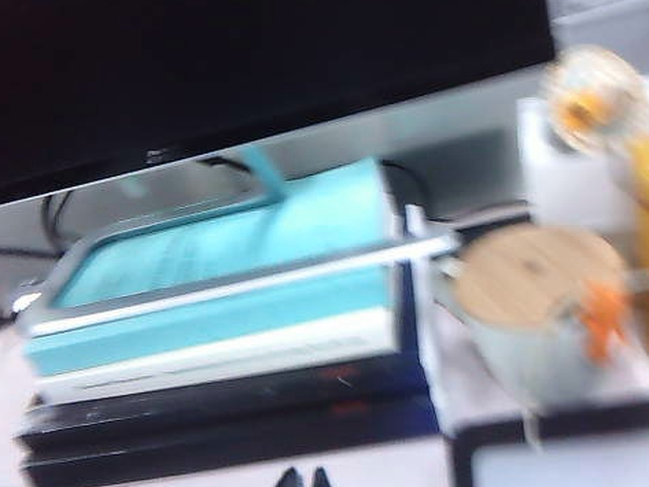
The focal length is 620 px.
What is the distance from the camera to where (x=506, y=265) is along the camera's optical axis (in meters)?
0.386

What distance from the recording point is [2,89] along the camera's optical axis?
16.00 inches

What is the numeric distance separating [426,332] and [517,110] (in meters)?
0.268

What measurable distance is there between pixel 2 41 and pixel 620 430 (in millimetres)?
433

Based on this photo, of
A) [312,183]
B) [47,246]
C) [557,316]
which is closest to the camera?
[557,316]

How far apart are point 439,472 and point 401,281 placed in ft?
0.459

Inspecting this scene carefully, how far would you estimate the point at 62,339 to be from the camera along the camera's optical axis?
0.436m

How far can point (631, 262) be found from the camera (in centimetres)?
39.5

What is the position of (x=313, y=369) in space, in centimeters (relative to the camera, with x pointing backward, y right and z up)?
(-40.7, -0.7, -8.2)

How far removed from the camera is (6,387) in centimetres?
58.2

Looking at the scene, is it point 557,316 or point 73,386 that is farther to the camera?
point 73,386

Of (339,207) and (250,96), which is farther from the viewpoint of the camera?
(339,207)

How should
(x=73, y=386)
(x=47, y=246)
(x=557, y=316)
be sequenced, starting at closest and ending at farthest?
(x=557, y=316)
(x=73, y=386)
(x=47, y=246)

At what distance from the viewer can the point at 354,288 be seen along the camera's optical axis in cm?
39.9

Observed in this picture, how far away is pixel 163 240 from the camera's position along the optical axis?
0.518 m

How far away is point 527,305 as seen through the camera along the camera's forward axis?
0.353 m

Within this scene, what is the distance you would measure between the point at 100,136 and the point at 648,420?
38.1 cm

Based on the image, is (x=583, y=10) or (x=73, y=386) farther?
(x=583, y=10)

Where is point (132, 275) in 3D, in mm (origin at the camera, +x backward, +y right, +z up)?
(-484, -144, -24)

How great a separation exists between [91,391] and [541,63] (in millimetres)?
373

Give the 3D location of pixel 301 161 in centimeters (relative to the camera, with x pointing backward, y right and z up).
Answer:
(-60.4, -2.2, 8.0)

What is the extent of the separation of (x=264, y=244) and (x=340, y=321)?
96 mm

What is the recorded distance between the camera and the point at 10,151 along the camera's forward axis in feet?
1.402
